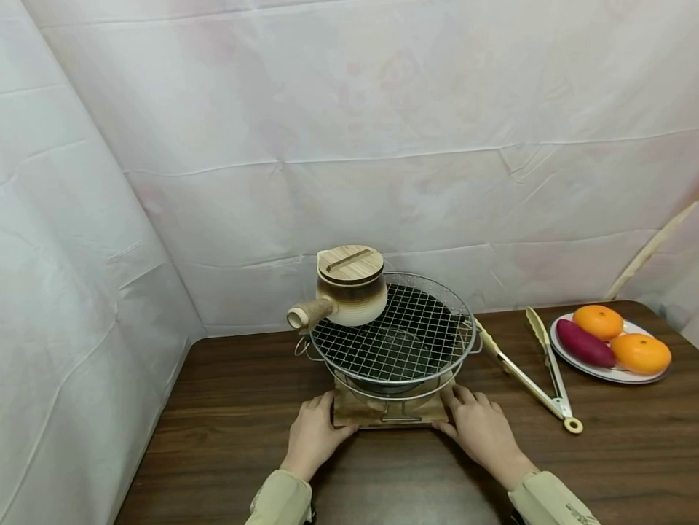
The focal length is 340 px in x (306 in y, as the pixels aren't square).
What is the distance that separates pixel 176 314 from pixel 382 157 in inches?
21.72

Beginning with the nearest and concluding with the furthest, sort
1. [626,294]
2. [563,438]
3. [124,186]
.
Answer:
[124,186] < [563,438] < [626,294]

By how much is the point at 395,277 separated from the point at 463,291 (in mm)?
166

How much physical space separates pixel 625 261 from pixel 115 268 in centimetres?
91.0

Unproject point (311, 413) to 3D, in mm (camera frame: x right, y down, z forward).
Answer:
(-58, 256, 517)

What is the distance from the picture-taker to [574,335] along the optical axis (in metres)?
0.630

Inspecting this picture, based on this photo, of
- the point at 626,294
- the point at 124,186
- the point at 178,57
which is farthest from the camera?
the point at 626,294

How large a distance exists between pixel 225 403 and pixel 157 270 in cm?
30.7

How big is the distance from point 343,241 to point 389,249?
86mm

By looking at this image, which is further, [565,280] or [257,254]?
[565,280]

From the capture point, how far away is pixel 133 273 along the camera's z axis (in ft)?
1.775

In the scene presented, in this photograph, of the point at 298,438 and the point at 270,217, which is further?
the point at 270,217

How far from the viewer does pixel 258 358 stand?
27.84 inches

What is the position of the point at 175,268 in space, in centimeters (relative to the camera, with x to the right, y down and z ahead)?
(-34.0, 1.3, 63.8)

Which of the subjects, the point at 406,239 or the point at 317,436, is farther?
the point at 406,239

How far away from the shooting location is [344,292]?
20.46 inches

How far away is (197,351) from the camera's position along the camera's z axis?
753 millimetres

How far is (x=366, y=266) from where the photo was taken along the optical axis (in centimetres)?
49.5

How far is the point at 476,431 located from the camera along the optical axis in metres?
0.473

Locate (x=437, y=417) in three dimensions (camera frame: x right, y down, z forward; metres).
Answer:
(0.139, 0.274, 0.553)

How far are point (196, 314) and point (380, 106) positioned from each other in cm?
59.5

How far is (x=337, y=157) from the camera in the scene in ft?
1.651

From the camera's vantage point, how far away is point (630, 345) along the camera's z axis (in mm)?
608
